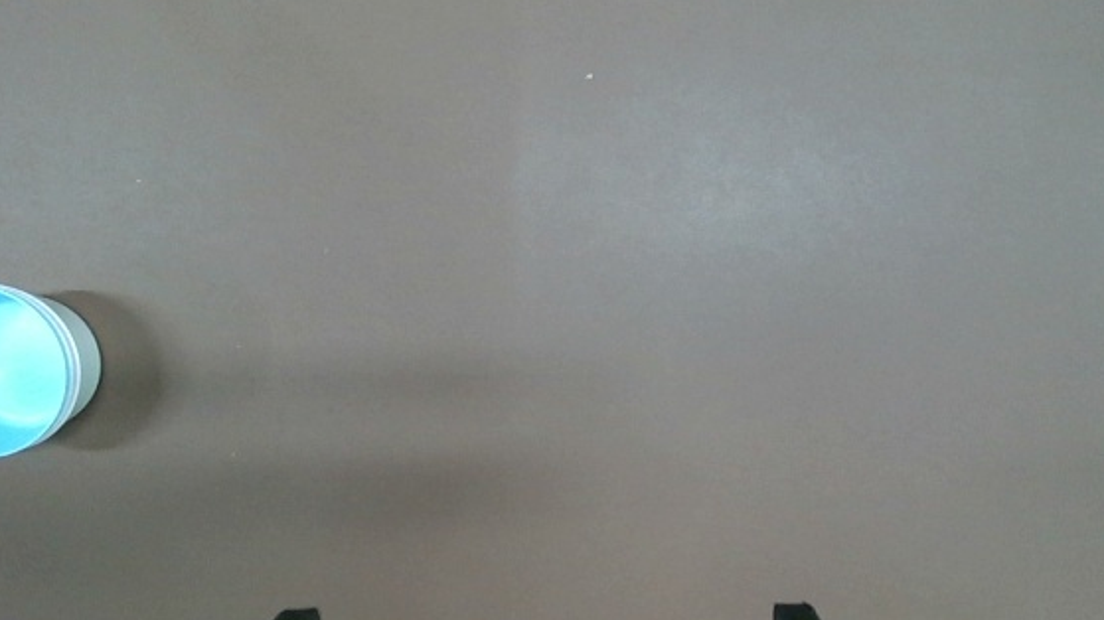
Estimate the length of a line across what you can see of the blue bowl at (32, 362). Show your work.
Physical size ≈ 10.3 cm
Opposite edges: (32, 295), (32, 447)
Size in the image = 447 - 295 = 152 px
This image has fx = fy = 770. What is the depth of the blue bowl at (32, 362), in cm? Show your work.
Depth = focal length · physical size / size in the image = 770 · 10.3 / 152 = 52.2 cm
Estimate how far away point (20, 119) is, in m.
0.553
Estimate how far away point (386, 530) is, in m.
0.593
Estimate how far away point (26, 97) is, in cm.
55.2
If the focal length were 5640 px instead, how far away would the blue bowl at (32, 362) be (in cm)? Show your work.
Depth = focal length · physical size / size in the image = 5640 · 10.3 / 152 = 382.2 cm
